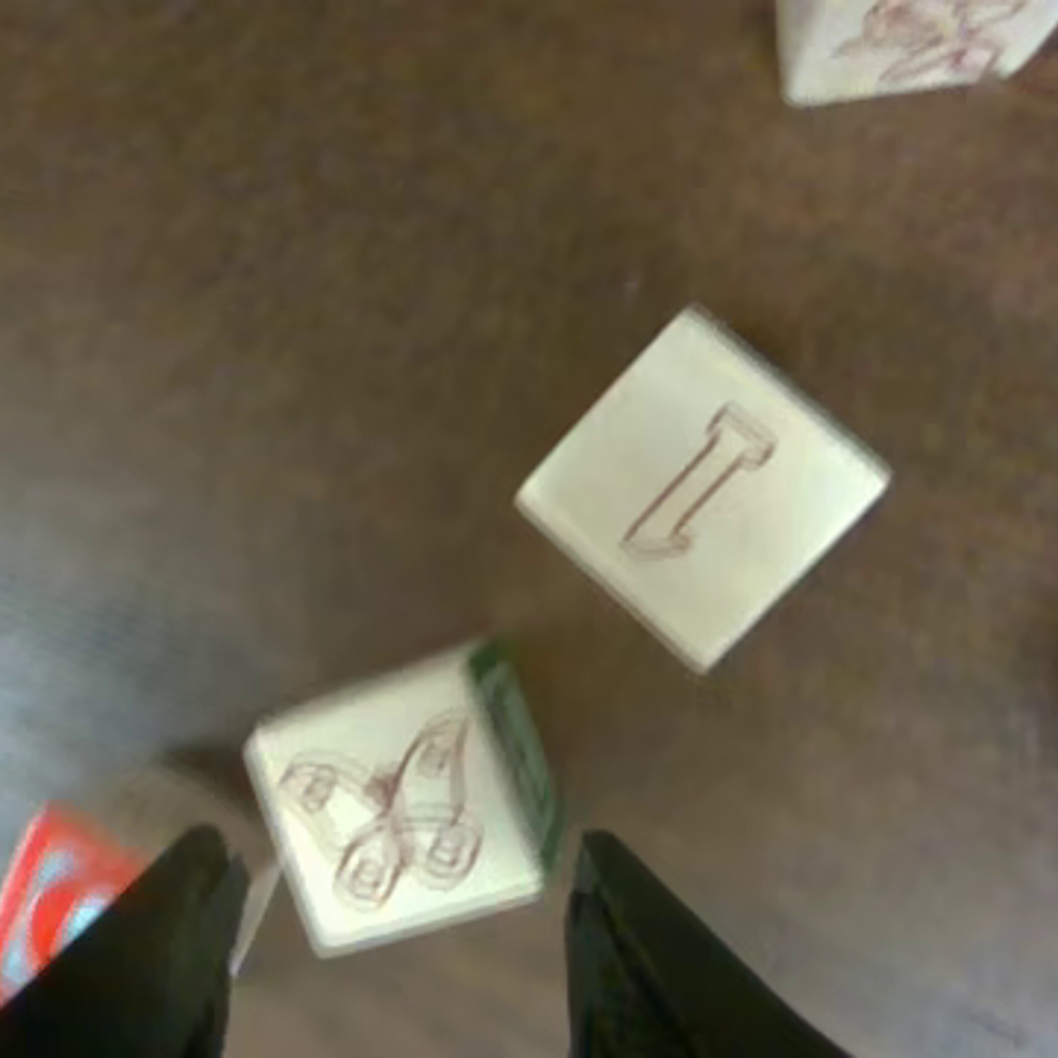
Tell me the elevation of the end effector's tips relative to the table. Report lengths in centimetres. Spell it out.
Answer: Five centimetres
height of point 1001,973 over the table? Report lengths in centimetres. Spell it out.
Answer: Zero centimetres
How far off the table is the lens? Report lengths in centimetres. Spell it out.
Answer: Fifteen centimetres
